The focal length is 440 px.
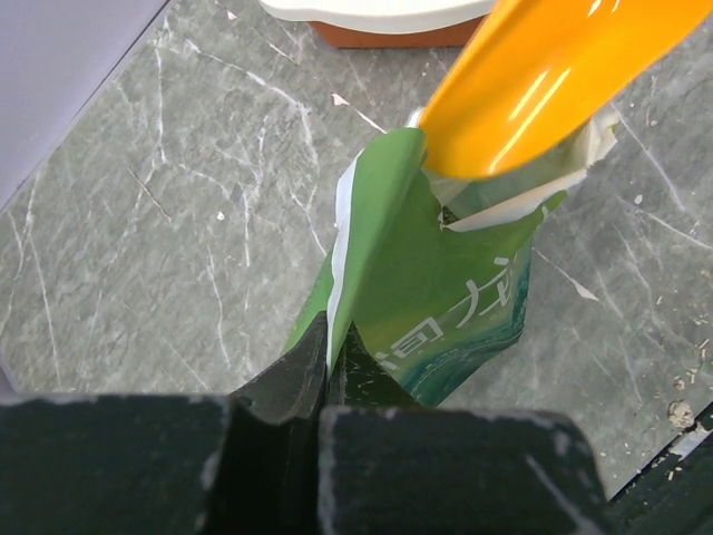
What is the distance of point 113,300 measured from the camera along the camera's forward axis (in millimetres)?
502

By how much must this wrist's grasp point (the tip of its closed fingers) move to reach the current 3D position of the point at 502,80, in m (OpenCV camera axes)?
(0.059, -0.086, 0.007)

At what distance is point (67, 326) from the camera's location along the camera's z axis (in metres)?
0.516

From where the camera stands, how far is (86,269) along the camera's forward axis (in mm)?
522

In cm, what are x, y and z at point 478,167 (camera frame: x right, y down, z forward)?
(4.6, -3.8, 16.2)

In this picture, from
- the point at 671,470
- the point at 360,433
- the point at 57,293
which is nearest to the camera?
the point at 360,433

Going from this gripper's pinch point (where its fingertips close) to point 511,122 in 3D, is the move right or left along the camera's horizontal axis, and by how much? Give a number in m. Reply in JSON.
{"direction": "right", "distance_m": 0.063}

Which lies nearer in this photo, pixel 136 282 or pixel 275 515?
pixel 275 515

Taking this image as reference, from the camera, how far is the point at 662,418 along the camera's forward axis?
12.75 inches

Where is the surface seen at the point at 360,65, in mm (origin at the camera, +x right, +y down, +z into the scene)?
(6, -216, 456)

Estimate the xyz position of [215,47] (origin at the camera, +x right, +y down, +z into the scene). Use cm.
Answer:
(-16.8, -26.9, 52.2)

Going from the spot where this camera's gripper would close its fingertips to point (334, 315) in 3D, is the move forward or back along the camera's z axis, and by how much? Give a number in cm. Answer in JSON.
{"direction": "back", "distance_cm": 2.5}

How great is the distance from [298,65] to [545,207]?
1.279 ft

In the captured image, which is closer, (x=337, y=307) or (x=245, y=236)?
(x=337, y=307)

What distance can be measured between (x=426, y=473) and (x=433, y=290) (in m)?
0.145

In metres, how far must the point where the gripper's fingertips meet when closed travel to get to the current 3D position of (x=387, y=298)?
0.021

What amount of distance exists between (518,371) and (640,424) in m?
0.093

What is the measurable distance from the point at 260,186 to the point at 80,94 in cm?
31.5

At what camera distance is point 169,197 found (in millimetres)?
502

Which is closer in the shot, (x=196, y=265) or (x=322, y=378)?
(x=322, y=378)

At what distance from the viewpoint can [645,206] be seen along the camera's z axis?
1.153ft

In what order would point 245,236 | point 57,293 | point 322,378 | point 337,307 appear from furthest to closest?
point 57,293 > point 245,236 > point 337,307 > point 322,378

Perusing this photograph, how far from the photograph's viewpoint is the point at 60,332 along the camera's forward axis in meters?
0.518

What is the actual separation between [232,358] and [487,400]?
0.249m

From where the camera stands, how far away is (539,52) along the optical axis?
149 mm

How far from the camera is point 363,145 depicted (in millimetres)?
438

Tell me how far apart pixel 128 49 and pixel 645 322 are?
2.178 ft
